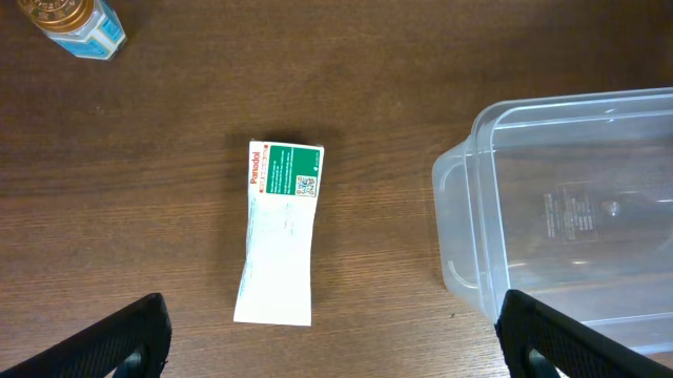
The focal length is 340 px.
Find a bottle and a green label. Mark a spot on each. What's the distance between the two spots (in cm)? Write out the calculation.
Bottle: pixel (80, 24), depth: about 21.7 cm
Green label: pixel (292, 162), depth: about 23.3 cm
Difference in the image plane: about 16.0 cm
Depth difference = 23.3 - 21.7 = 1.6 cm
Total distance = sqrt(difference in the image plane^2 + depth difference^2) = sqrt(16.0^2 + 1.6^2) = 16.1 cm
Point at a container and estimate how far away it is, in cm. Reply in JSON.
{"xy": [552, 184], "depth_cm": 27.6}
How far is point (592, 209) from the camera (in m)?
0.277
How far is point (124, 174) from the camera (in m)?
0.252
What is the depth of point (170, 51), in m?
0.263
